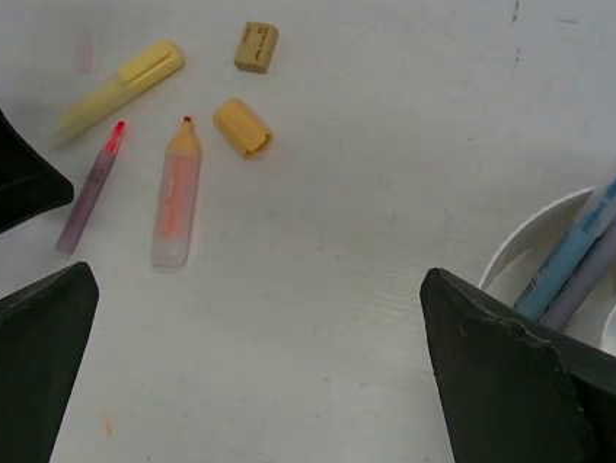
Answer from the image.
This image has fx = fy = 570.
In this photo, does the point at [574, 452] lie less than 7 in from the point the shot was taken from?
Yes.
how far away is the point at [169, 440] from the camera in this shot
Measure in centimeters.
34.1 cm.
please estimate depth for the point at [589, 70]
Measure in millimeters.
348 mm.
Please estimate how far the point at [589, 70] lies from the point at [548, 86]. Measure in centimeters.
2.5 cm.
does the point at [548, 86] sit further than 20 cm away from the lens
Yes.
